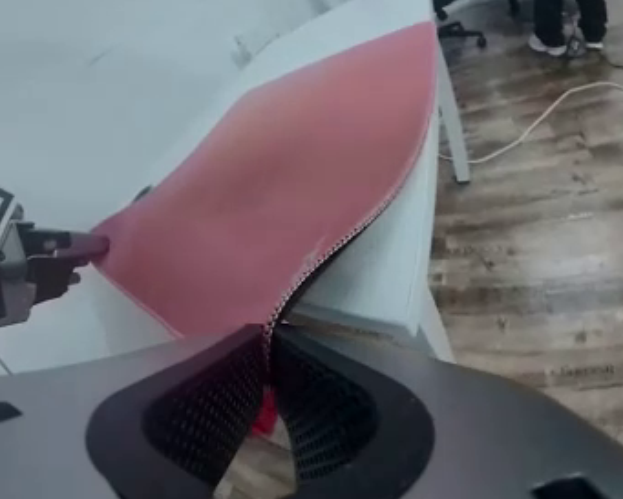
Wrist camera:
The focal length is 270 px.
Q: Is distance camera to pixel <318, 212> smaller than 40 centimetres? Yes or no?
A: yes
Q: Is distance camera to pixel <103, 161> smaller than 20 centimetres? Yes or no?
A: no
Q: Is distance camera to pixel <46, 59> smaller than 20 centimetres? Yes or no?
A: no
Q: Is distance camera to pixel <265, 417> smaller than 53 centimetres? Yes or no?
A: no
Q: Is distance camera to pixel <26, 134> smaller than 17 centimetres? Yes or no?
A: no
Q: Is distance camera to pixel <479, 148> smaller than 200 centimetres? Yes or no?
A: yes
